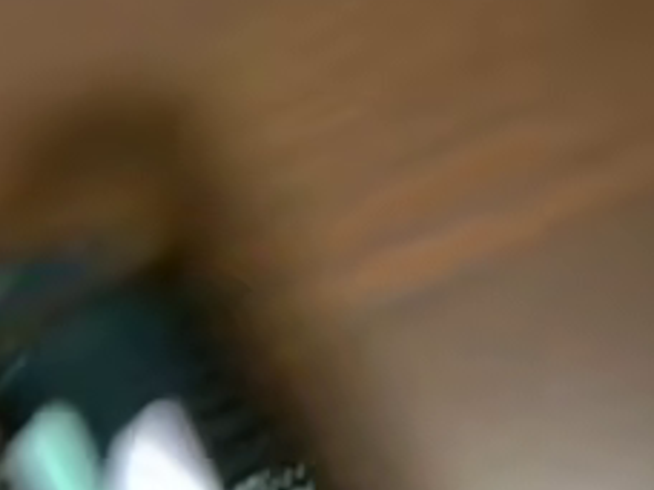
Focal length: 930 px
The surface at (546,310) nearer to the lens than the surface at (64,130)?
yes
how far apart the surface at (569,256) and the surface at (546,310)
(Unit: mm) Roughly is fine.
23
Need depth of the surface at (230,67) from the camera. (Unit: mm) Roughly is fine.
392
If I'm looking through this camera, how far away is the surface at (185,127) in mm? Roughly is fine.
399
Where along the depth axis is the surface at (569,256), counting from the camera in mm? Roughly is fine.
345
